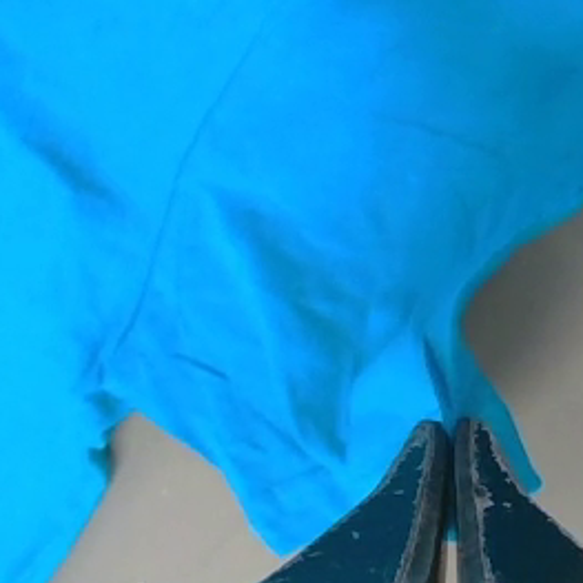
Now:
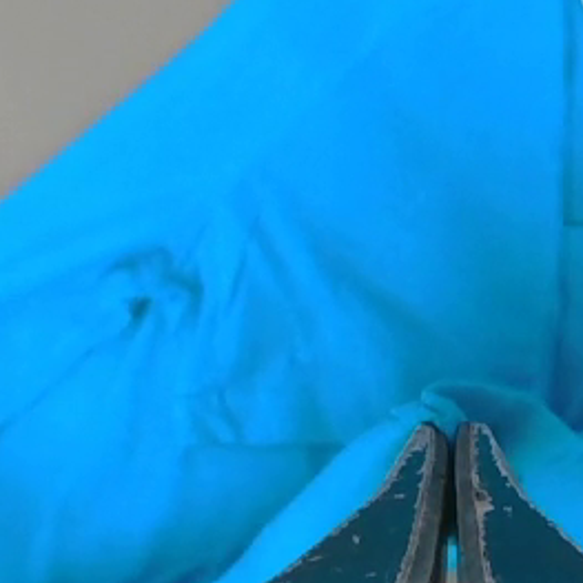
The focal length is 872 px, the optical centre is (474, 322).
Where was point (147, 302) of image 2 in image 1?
out of view
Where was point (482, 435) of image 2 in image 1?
on the gripper
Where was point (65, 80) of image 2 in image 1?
out of view
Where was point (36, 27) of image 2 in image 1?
out of view
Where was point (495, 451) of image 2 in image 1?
on the gripper
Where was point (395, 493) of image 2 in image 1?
on the gripper
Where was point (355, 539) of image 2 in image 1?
on the gripper
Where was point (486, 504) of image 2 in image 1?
on the gripper
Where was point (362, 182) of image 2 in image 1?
out of view
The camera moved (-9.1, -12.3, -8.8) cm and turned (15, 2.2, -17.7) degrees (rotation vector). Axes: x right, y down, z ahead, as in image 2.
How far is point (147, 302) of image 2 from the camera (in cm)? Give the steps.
Same point in image 1: out of view, so can't triangulate
Estimated depth ≈ 37.9 cm
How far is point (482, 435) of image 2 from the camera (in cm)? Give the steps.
Same point in image 1: it moves with the camera, so can't triangulate
Estimated depth ≈ 13.5 cm
